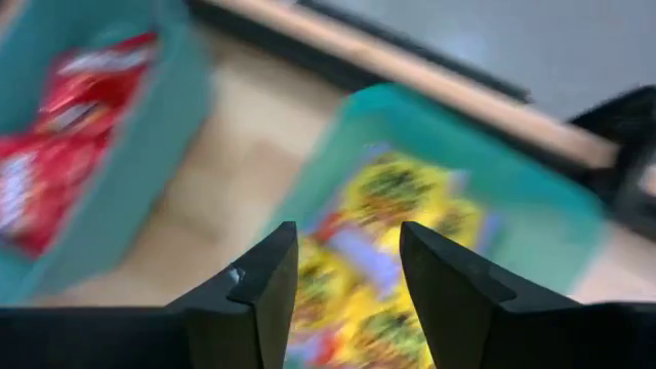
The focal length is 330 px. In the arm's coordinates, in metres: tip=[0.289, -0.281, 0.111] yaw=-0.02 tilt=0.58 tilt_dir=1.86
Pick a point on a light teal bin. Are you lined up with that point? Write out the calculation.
Light teal bin: pixel (57, 25)
Going straight down, the gripper lands at: (373, 242)
Offset right in the image ≈ -0.219 m
Offset up in the image ≈ 0.151 m
Image right, in the arm's axes = (cos(yaw), sin(yaw)) = (cos(-0.02), sin(-0.02)) = (1.000, -0.020)
Image up, in the arm's axes = (-sin(yaw), cos(yaw)) = (0.020, 1.000)
Move = offset right × image right + offset up × image up = -0.219 × (1.000, -0.020) + 0.151 × (0.020, 1.000) = (-0.216, 0.155) m
New position = tip + move = (0.289, -0.281) + (-0.216, 0.155) = (0.073, -0.126) m
Distance to move = √((-0.216)² + 0.155²) = 0.266 m
Lined up (within 0.02 m)? 0.266 ≥ 0.02, so no
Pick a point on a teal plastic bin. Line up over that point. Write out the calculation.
Teal plastic bin: pixel (549, 211)
Going straight down, the gripper lands at: (373, 242)
Offset right in the image ≈ 0.085 m
Offset up in the image ≈ 0.015 m
Image right, in the arm's axes = (cos(yaw), sin(yaw)) = (cos(-0.02), sin(-0.02)) = (1.000, -0.020)
Image up, in the arm's axes = (-sin(yaw), cos(yaw)) = (0.020, 1.000)
Move = offset right × image right + offset up × image up = 0.085 × (1.000, -0.020) + 0.015 × (0.020, 1.000) = (0.085, 0.013) m
New position = tip + move = (0.289, -0.281) + (0.085, 0.013) = (0.374, -0.268) m
Distance to move = √(0.085² + 0.013²) = 0.086 m
Lined up already (within 0.02 m)? 0.086 ≥ 0.02, so no
